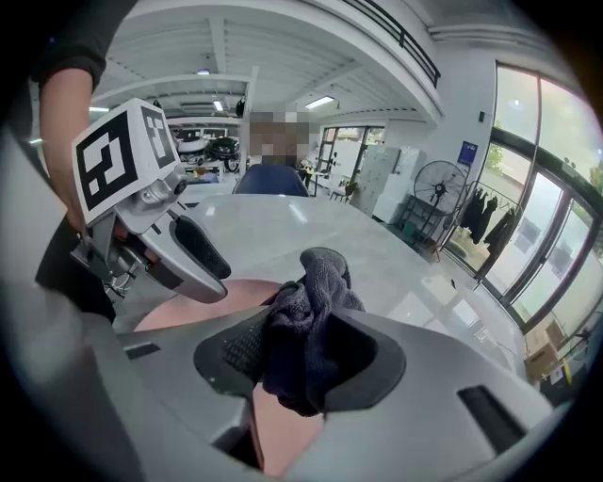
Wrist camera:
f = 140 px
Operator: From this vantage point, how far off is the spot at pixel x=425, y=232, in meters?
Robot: 2.279 m.
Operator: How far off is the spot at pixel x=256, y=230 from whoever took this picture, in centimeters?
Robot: 33.6 cm.
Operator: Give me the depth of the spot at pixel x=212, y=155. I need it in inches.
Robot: 45.7 in.
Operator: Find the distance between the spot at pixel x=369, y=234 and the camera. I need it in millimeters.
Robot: 430 mm.
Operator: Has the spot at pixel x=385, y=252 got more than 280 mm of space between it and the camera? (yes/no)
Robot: Yes.
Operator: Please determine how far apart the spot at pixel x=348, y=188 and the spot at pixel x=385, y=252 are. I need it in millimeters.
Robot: 3395 mm.
